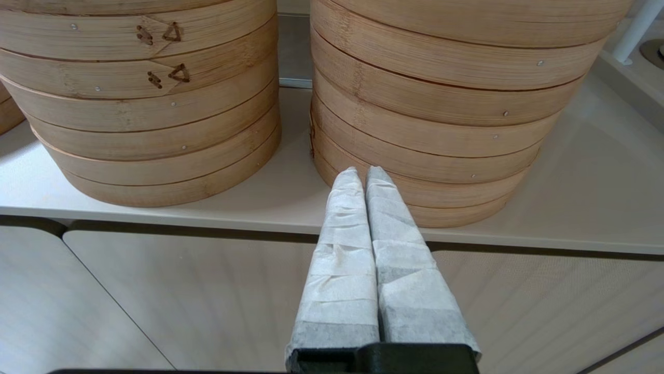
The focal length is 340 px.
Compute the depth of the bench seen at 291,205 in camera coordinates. The picture puts the bench seen at 291,205 at a depth of 14 in.
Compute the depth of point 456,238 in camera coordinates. The picture puts point 456,238 at a depth of 13 in.
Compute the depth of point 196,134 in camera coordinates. The picture puts point 196,134 at a depth of 12 in.
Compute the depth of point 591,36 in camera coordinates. The picture puts point 591,36 at a depth of 8 in.
